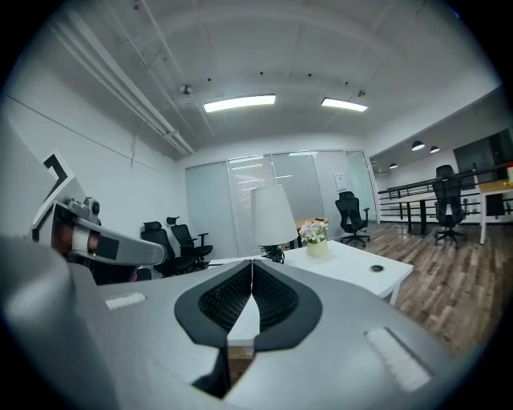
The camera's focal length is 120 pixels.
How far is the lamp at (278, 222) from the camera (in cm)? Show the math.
True span ≈ 12.1 cm
Edge pixels: (253, 229), (293, 219)
Apparent span = √((293 − 253)² + (229 − 219)²) = 41 px
Distance = focal length × true span ÷ apparent span = 120 × 12.1 ÷ 41 = 35.4 cm
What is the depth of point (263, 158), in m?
2.758
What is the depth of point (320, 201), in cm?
267.0
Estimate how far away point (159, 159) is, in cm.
210.6
